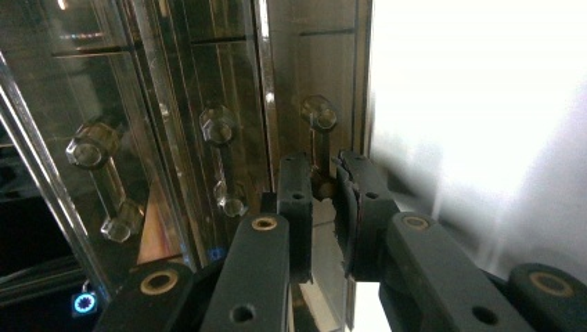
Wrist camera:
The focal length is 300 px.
| point (x=274, y=136) range from camera | 0.088 m |
| depth reading for the smoky drawer box at (x=173, y=125) | 0.079 m |
| lens-to-point (x=335, y=15) distance | 0.079 m |
